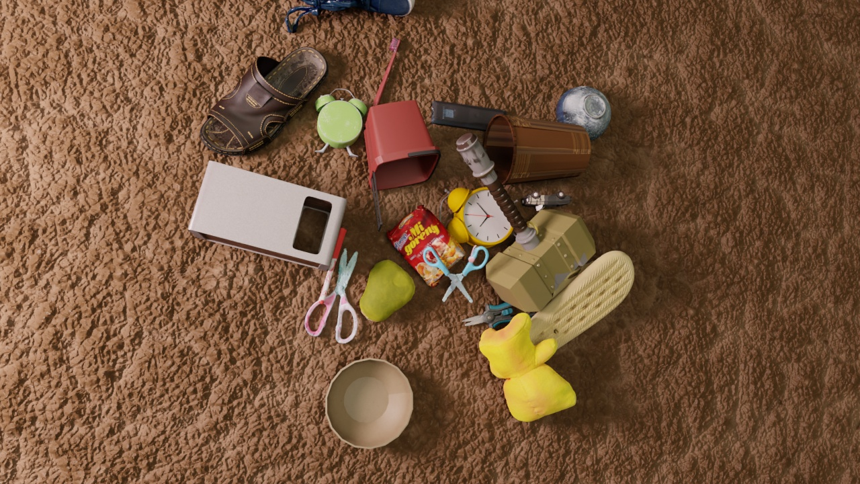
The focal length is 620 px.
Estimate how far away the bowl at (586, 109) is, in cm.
123.2
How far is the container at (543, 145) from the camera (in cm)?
116.7
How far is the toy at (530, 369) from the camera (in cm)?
110.6
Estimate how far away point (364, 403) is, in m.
1.052
